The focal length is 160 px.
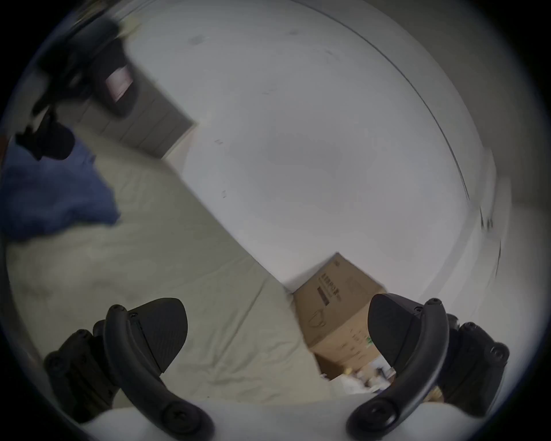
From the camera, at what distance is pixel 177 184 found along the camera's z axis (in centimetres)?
92.3

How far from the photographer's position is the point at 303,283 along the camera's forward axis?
121.4 centimetres

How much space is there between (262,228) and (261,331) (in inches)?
29.14

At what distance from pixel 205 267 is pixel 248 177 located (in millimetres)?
740

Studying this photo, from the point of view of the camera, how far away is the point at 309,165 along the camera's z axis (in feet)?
3.697

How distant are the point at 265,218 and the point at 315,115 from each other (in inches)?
35.23

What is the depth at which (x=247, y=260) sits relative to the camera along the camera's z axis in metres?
0.981

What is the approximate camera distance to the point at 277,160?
112.3 cm

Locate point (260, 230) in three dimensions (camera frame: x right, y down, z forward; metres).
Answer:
(-0.104, 0.072, 1.161)

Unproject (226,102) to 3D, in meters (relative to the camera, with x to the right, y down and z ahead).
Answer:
(-0.396, -0.953, 1.063)

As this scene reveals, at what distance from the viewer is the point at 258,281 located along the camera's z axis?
2.874 feet

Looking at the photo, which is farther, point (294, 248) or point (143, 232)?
point (294, 248)

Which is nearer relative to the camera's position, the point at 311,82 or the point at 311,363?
the point at 311,363

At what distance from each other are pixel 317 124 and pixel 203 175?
94.8cm

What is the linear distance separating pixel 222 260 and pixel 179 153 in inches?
37.46

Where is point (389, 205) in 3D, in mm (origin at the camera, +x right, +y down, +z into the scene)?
(940, -126, 1136)

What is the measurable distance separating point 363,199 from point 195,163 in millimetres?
1318

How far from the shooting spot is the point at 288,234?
117.0 centimetres

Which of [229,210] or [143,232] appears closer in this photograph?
[143,232]

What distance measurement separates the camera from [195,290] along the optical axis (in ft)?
1.426

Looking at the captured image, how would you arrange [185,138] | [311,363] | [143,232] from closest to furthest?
[143,232]
[311,363]
[185,138]

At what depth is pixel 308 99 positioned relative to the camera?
1.077 meters

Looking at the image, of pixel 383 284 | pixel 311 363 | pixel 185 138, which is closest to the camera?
pixel 311 363
